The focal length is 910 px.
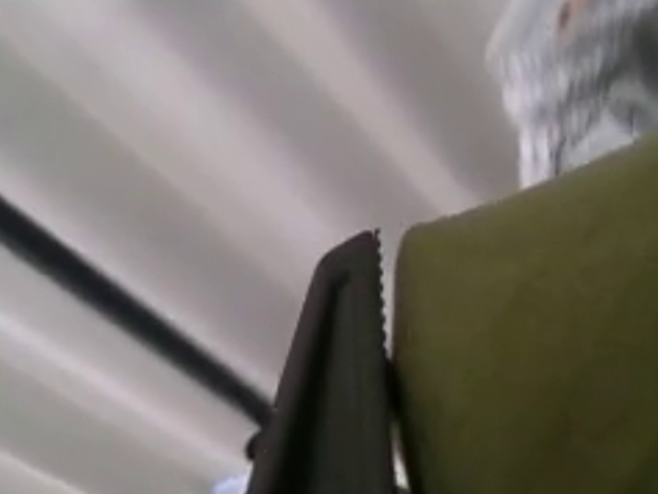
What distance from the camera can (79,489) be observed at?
56.20 inches

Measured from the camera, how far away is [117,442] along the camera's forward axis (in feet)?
4.752

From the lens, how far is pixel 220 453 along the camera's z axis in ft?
4.979

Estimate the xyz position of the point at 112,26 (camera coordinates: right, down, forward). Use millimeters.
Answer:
(-245, -248, 1021)

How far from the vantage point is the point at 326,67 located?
1116 mm

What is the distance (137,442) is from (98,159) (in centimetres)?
55.7

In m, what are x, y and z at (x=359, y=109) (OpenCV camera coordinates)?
(0.037, -0.174, 1.162)

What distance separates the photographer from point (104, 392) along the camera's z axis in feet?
4.453

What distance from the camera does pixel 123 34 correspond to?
3.382ft

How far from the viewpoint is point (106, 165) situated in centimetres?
112.4

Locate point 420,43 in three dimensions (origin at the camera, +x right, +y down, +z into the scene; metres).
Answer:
(0.111, -0.249, 1.122)

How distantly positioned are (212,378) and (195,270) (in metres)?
0.700

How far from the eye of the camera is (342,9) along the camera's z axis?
107.0 centimetres

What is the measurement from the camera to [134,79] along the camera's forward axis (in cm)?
106.8
